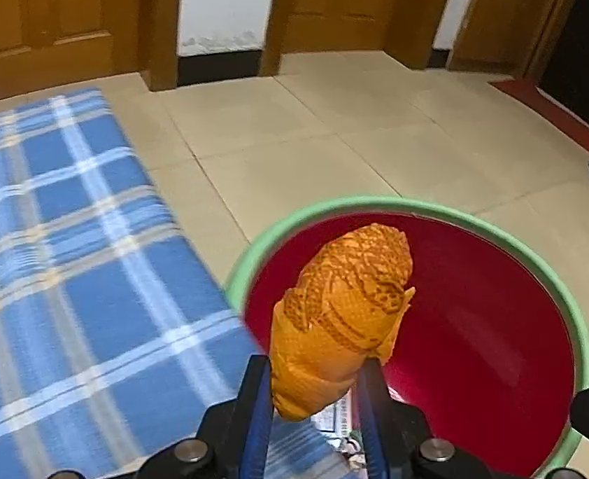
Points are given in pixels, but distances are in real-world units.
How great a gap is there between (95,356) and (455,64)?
2504 millimetres

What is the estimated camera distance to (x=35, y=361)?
169 millimetres

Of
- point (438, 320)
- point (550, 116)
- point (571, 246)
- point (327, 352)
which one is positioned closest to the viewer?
point (327, 352)

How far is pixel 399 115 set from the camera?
164.1 centimetres

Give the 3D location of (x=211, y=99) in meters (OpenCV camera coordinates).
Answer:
(-0.306, -0.512, 1.497)

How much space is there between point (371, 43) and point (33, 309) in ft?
7.43

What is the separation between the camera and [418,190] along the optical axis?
1.29m

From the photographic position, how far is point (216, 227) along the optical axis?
104.7 centimetres

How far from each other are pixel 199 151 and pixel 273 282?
105.2 cm

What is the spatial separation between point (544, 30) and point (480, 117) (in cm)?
113.8

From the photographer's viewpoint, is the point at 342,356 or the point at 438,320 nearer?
the point at 342,356

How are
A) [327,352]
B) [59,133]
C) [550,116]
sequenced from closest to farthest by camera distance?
[327,352]
[59,133]
[550,116]

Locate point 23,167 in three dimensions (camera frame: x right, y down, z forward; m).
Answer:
(-0.191, -0.052, 0.256)

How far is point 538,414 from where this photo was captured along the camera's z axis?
25.1 cm

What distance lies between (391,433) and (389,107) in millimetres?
1737

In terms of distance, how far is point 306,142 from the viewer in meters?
1.38

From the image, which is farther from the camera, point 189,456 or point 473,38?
point 473,38

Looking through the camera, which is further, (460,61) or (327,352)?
(460,61)

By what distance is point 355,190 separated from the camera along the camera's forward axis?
1240 mm

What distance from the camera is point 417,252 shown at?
1.132 feet

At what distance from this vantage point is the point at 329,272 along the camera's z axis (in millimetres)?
121

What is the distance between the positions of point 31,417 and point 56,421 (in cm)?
1.3

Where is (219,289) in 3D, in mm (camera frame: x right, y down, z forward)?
(-39, 25, 217)
